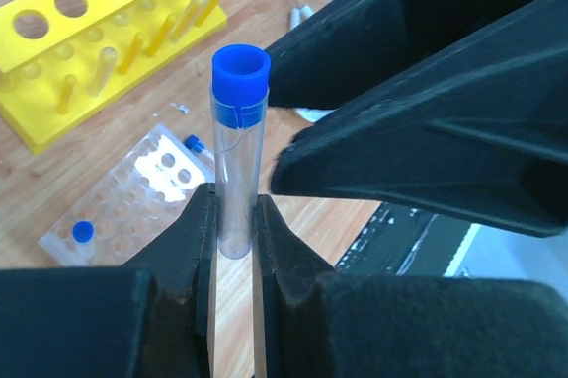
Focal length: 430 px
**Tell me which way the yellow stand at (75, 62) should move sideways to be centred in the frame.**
right

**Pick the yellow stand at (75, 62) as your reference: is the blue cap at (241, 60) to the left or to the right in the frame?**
right

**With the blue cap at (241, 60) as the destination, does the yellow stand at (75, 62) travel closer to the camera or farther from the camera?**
closer

